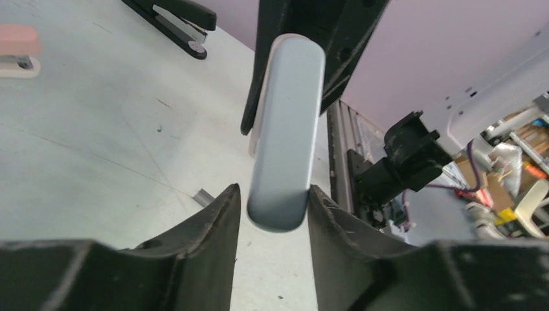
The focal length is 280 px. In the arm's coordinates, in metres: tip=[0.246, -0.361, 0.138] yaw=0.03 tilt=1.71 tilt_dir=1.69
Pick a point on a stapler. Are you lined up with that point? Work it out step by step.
Stapler: at (19, 43)
Spot straight below the gripper: (273, 189)
Offset right in the image ≈ -0.198 m
Offset up in the image ≈ 0.139 m
Image right, in the arm's axes = (cos(yaw), sin(yaw)) = (cos(0.03), sin(0.03)) = (1.000, 0.030)
Image up, in the arm's axes = (-sin(yaw), cos(yaw)) = (-0.030, 1.000)
Move = offset right × image right + offset up × image up = -0.198 × (1.000, 0.030) + 0.139 × (-0.030, 1.000) = (-0.202, 0.133) m
Target = tip + move = (0.246, -0.361) + (-0.202, 0.133) = (0.044, -0.228) m
Distance to move = √((-0.202)² + 0.133²) = 0.242 m
Lined up (within 0.02 m)? 0.242 ≥ 0.02, so no
